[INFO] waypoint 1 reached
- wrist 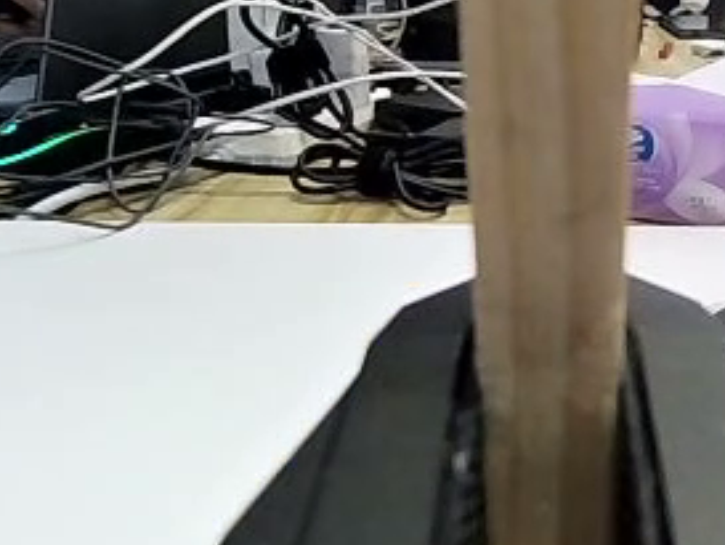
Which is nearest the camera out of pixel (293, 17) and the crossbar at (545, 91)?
the crossbar at (545, 91)

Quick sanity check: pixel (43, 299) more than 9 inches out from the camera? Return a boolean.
true

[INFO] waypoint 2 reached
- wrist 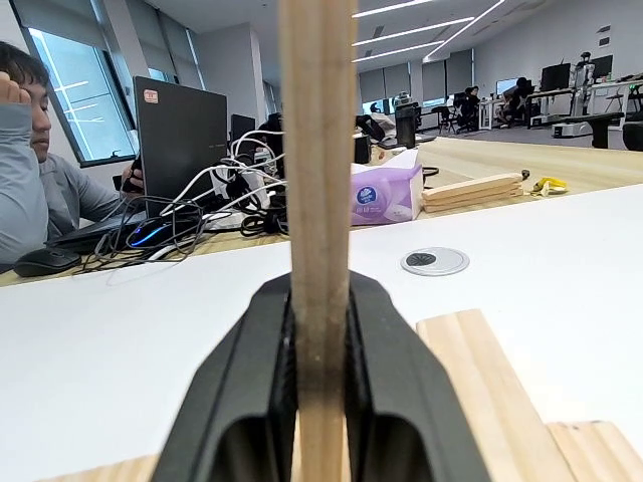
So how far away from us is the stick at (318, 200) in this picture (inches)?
2.4 inches

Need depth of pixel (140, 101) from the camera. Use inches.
19.4 inches

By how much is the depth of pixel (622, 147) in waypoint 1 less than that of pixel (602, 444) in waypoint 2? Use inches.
0.9 inches

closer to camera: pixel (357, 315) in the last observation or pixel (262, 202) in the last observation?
pixel (357, 315) in the last observation

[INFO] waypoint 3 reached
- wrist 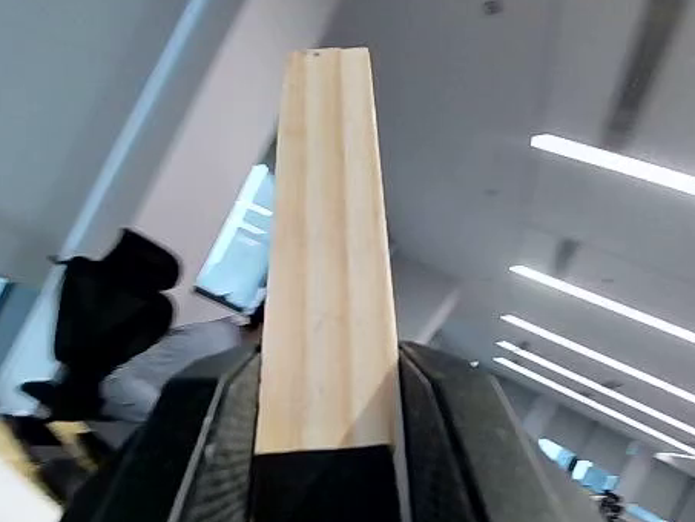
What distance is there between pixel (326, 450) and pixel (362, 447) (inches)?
0.3 inches

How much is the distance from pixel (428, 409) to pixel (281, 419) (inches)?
1.3 inches

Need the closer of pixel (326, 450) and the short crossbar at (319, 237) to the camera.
pixel (326, 450)

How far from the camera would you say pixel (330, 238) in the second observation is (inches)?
2.5 inches

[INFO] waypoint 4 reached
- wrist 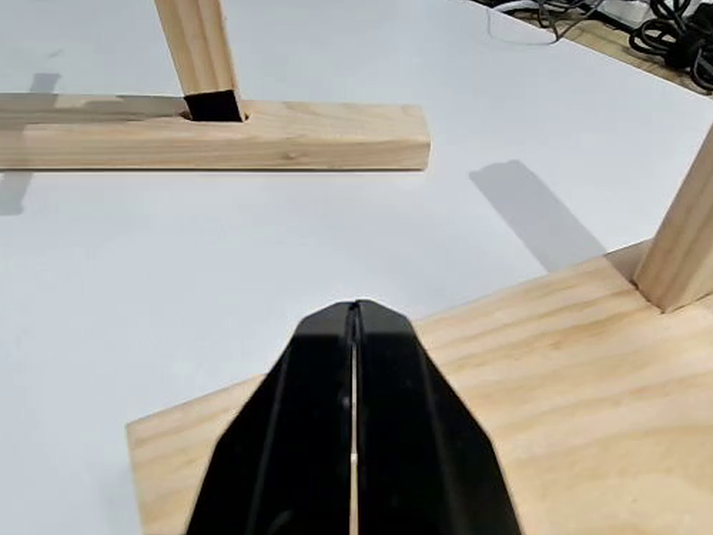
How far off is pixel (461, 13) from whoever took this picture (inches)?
17.2 inches

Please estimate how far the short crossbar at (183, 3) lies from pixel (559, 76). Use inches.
11.9 inches

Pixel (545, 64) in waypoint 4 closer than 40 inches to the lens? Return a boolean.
true

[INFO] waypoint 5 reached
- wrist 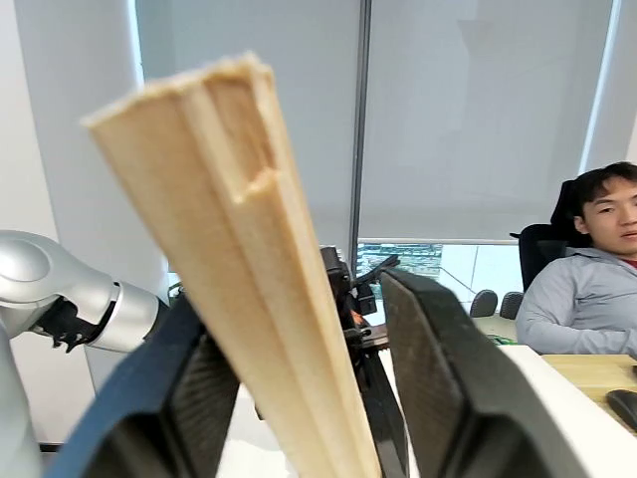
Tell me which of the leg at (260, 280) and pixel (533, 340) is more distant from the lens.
pixel (533, 340)

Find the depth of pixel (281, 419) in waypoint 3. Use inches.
3.5 inches

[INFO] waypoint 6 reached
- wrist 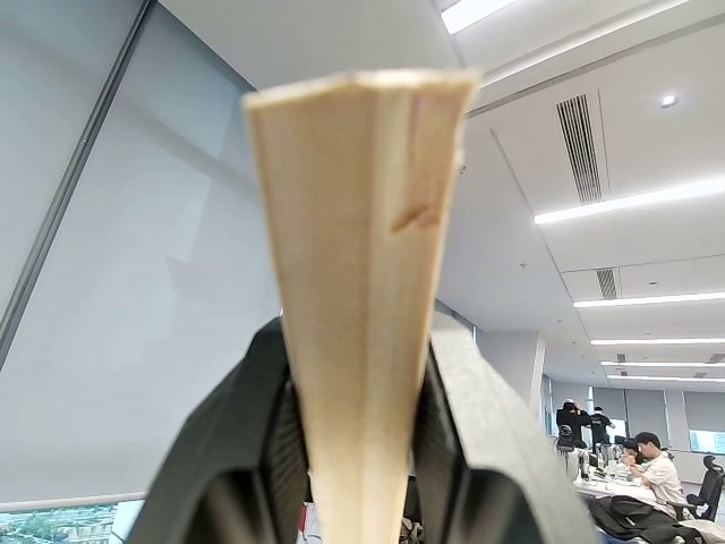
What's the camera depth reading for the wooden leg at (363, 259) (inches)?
2.2 inches

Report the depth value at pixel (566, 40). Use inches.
55.5 inches

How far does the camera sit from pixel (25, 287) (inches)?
44.3 inches

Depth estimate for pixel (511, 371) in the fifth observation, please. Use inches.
2.2 inches

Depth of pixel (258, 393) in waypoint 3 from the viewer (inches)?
3.5 inches

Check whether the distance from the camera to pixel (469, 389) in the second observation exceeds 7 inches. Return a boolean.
false

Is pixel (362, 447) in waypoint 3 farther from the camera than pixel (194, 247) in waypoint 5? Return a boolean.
true

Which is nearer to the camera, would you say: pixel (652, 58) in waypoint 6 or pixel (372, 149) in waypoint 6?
pixel (372, 149) in waypoint 6

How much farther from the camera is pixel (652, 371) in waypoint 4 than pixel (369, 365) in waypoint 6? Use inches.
3.3 inches

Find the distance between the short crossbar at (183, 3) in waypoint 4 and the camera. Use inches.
7.3 inches

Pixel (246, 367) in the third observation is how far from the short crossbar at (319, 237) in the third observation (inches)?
1.8 inches

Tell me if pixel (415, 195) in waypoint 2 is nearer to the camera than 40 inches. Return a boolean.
true

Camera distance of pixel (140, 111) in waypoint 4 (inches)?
8.8 inches

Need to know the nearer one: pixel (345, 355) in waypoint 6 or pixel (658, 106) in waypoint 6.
pixel (345, 355) in waypoint 6

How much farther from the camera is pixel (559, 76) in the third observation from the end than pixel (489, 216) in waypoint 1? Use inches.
11.7 inches

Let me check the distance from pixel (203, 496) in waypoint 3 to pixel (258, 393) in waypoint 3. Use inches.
1.3 inches

